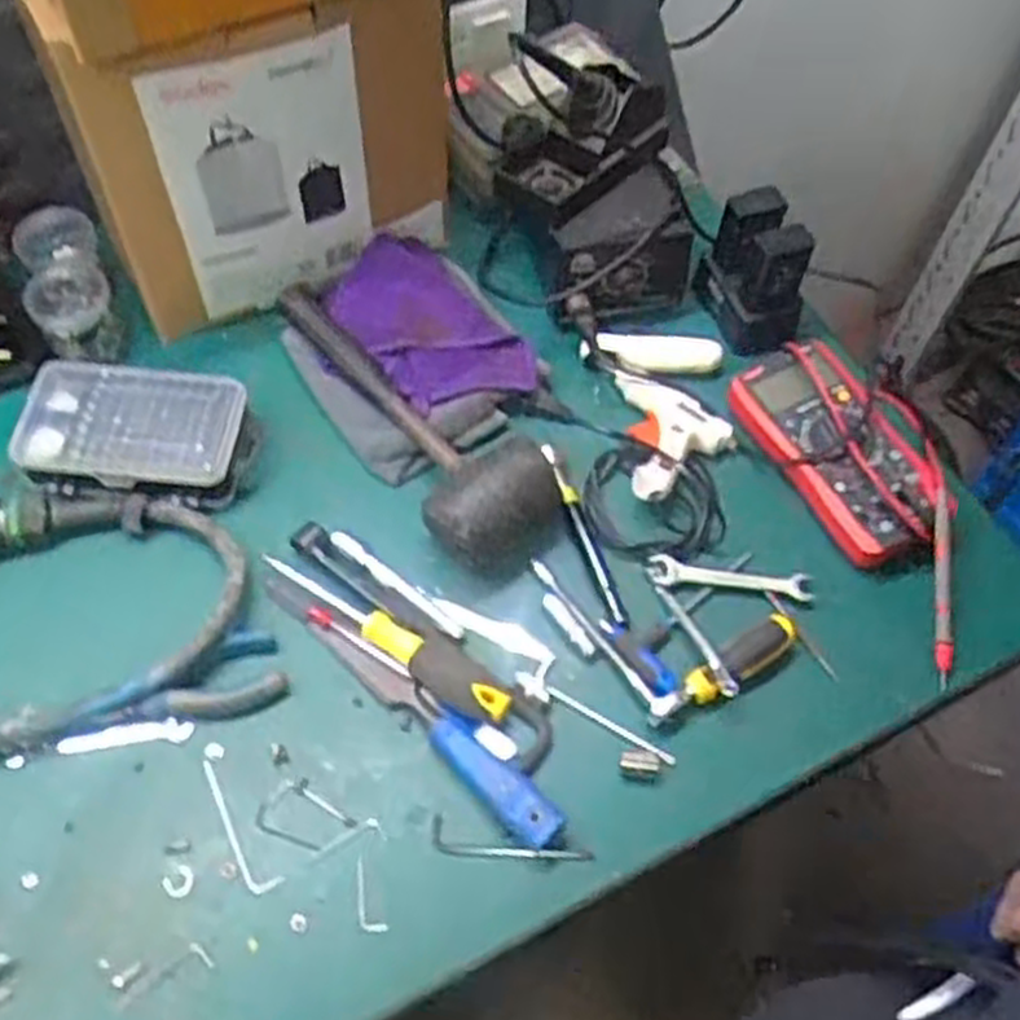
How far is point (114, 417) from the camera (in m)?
0.76
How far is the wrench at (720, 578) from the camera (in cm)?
77.7
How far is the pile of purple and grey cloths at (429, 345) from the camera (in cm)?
85.6
